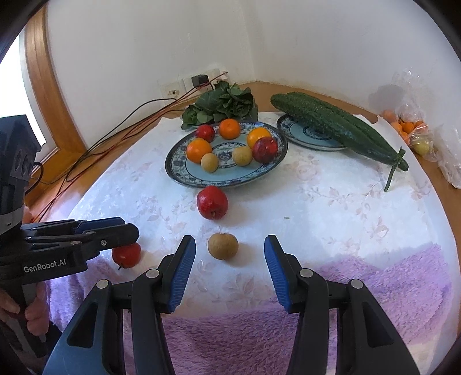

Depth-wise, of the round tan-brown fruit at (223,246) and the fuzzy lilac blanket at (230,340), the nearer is the fuzzy lilac blanket.
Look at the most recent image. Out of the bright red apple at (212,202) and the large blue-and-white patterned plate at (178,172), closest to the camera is the bright red apple.
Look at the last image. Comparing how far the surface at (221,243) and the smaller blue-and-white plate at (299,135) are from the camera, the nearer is the surface at (221,243).
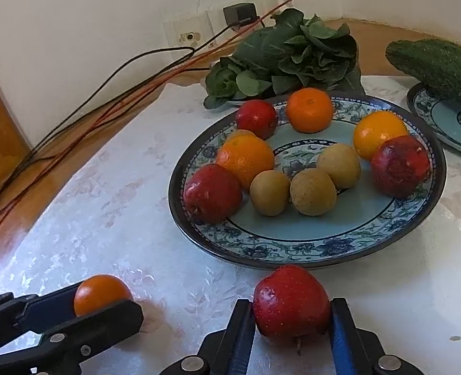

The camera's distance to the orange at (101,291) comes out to 135 millimetres.
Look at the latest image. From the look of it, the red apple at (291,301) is 99 millimetres from the camera.
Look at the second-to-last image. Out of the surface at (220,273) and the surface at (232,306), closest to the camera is the surface at (232,306).
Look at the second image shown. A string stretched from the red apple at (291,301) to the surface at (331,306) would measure 18 millimetres.
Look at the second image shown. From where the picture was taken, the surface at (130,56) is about 511 millimetres away.
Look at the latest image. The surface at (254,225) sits 164 millimetres from the camera.
